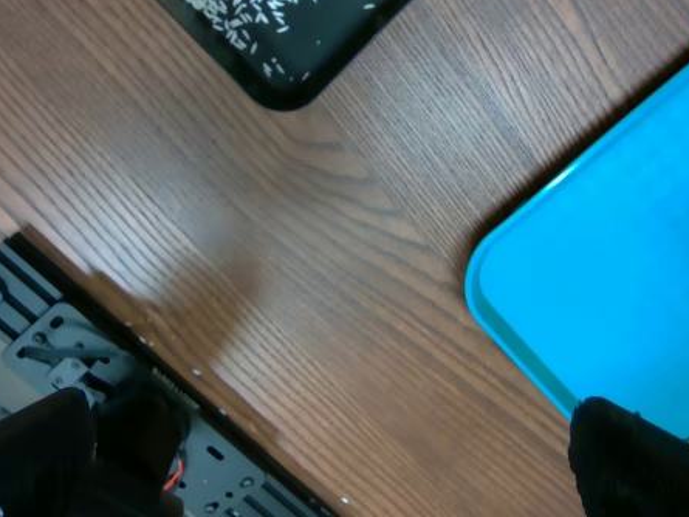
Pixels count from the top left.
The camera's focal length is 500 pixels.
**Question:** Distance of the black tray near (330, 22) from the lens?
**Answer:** I'd estimate 29.6 centimeters.

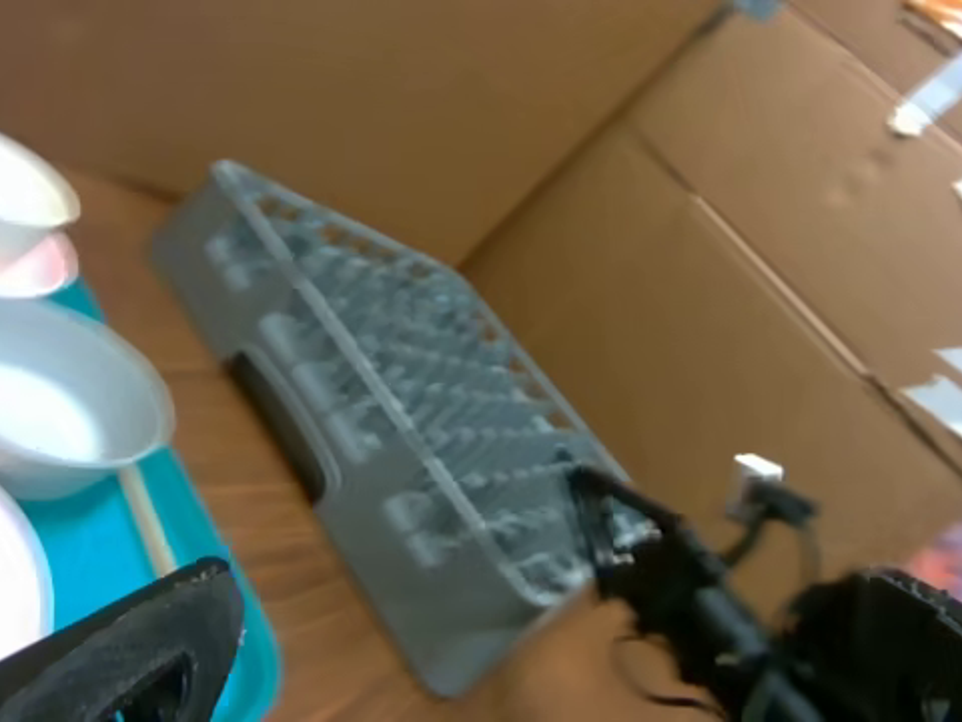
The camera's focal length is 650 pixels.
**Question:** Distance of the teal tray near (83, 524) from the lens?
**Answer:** I'd estimate 34.2 centimeters.

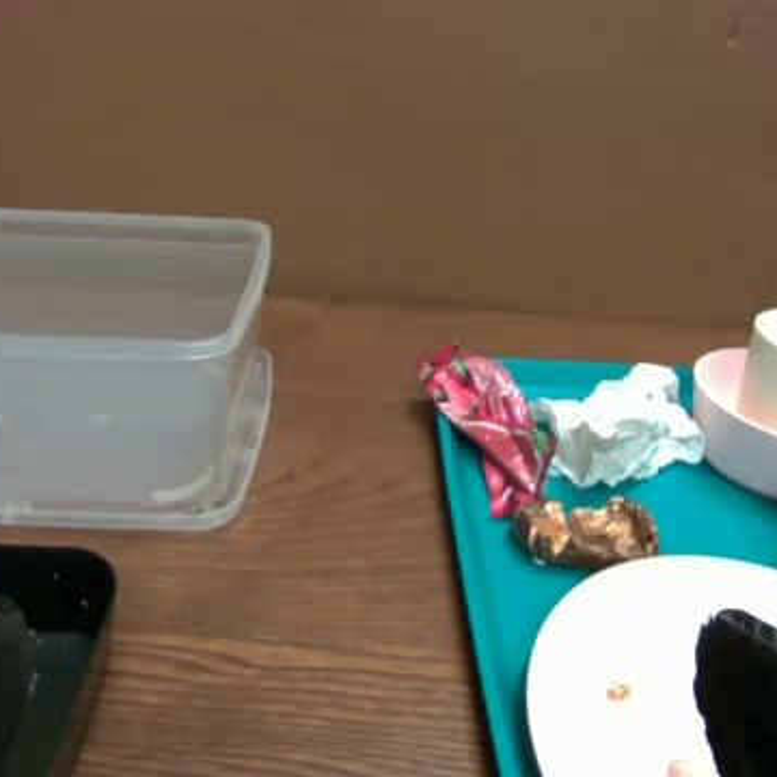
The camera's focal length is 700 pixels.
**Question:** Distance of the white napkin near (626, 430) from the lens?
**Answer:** I'd estimate 37.9 centimeters.

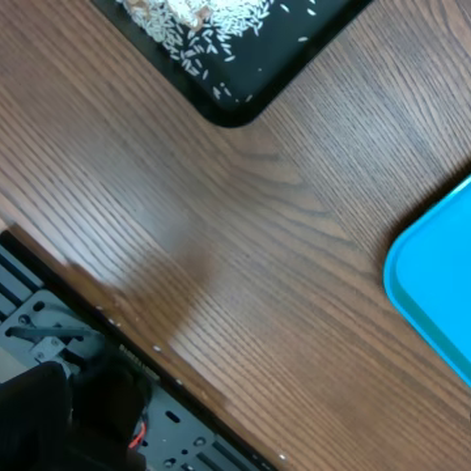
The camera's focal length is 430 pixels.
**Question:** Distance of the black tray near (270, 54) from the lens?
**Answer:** I'd estimate 29.6 centimeters.

